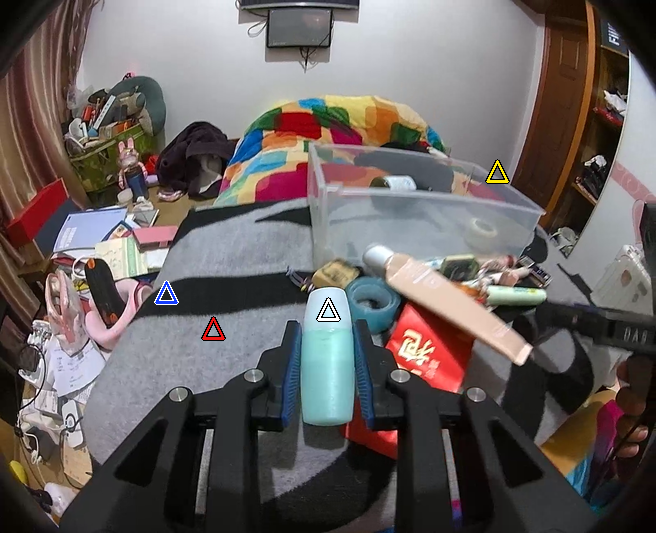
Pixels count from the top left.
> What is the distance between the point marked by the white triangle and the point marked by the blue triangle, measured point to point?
140 millimeters
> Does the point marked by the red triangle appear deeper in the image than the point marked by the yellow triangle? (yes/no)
No
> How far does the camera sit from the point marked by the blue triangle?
172 millimeters
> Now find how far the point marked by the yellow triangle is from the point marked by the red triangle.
2757 millimeters
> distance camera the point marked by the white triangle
122 millimeters
